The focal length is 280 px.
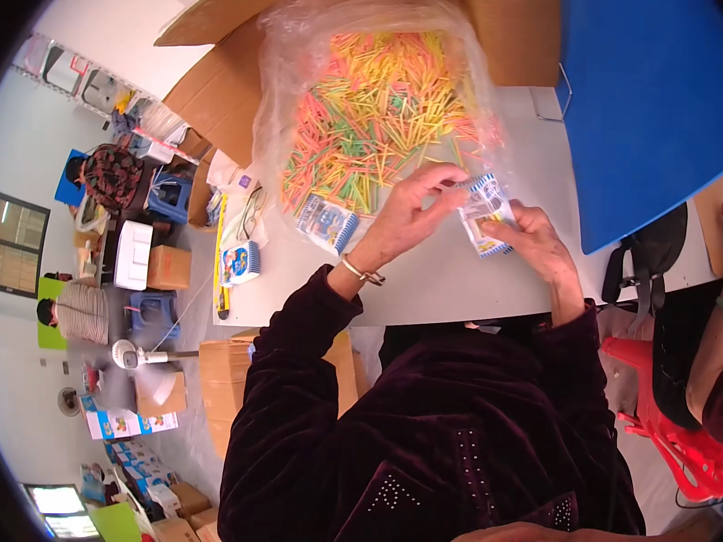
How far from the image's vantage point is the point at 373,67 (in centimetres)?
43.7

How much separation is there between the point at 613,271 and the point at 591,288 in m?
0.043

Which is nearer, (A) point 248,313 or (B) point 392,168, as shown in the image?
(B) point 392,168

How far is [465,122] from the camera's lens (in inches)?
15.53

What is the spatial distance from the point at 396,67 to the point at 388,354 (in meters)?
0.571

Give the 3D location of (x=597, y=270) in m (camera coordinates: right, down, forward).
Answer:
(0.330, -0.001, 0.285)

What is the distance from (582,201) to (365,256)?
1.039 ft

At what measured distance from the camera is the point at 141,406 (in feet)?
4.313

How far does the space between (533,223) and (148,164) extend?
2.268 m

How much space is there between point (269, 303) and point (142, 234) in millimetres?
1618

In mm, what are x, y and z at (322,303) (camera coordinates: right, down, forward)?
(-46, 39, 324)

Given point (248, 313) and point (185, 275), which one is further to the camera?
point (185, 275)

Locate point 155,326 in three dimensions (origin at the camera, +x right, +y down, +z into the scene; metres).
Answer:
(-1.430, 0.378, 1.495)

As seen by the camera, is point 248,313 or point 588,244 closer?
point 588,244

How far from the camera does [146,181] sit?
1488 mm

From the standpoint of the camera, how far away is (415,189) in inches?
10.20

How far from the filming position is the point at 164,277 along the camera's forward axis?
1.536 m

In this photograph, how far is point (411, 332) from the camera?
1.809 ft

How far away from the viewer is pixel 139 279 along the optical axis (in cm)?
141.5

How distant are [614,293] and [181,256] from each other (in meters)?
2.152

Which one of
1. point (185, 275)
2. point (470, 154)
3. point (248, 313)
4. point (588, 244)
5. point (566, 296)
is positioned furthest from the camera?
point (185, 275)

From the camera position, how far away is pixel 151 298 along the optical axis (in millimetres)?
1601

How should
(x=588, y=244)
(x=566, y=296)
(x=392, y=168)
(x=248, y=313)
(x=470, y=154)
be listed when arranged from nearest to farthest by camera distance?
(x=566, y=296) → (x=588, y=244) → (x=470, y=154) → (x=392, y=168) → (x=248, y=313)
